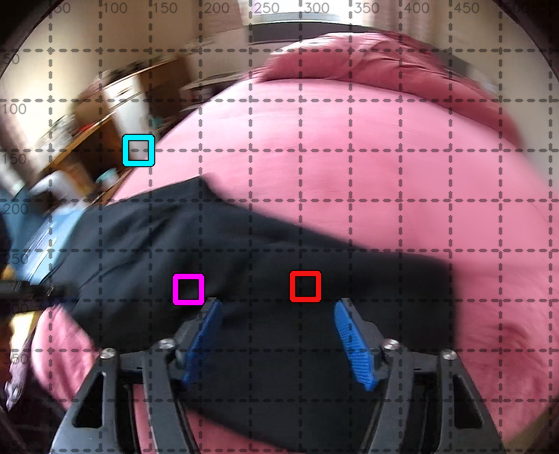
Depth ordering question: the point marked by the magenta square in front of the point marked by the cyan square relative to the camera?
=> yes
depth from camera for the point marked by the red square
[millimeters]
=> 179mm
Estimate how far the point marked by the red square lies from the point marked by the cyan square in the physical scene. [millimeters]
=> 1522mm
